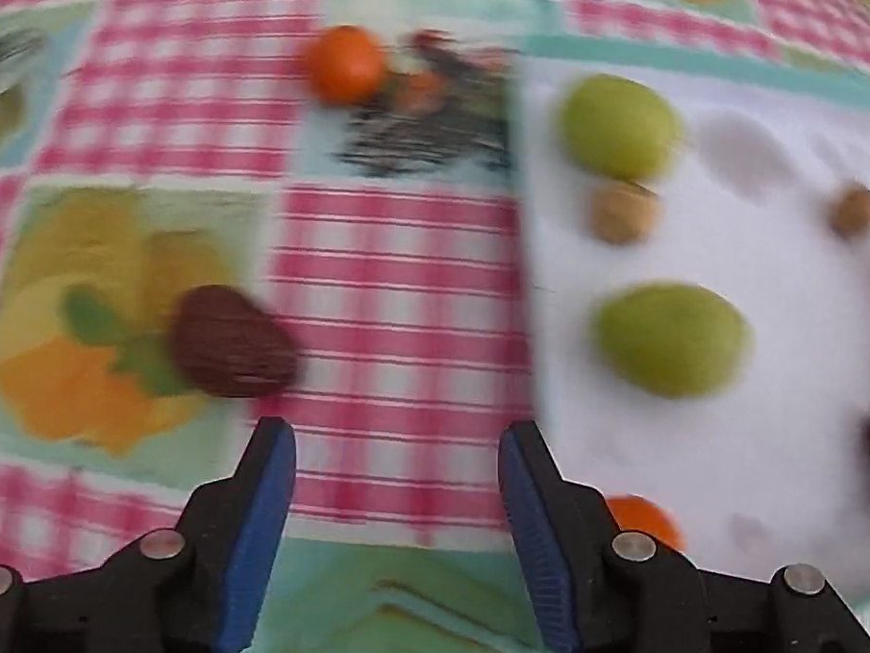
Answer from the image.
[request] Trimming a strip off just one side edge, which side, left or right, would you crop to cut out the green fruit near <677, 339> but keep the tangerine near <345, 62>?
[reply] right
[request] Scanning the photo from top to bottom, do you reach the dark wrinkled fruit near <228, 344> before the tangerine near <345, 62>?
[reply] no
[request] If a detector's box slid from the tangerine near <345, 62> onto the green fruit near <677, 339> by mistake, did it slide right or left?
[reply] right
